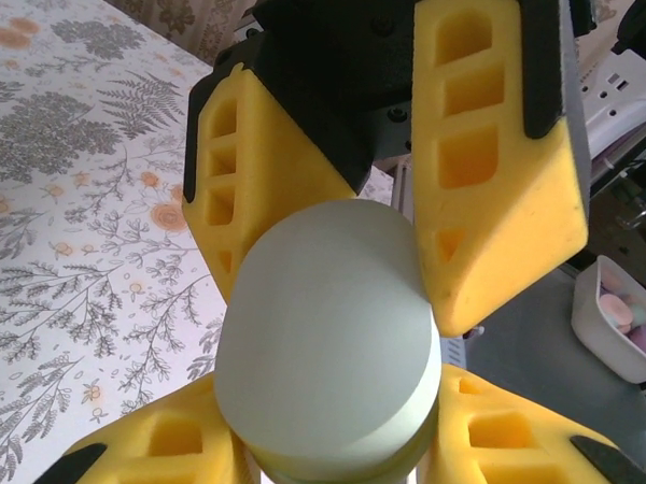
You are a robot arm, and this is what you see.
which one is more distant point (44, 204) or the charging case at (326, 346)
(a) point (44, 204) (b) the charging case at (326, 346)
a
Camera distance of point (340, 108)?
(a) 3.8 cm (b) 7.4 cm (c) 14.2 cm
c
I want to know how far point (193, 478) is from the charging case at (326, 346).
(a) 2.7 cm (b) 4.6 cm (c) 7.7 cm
a
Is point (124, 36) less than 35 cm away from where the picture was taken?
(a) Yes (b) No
b
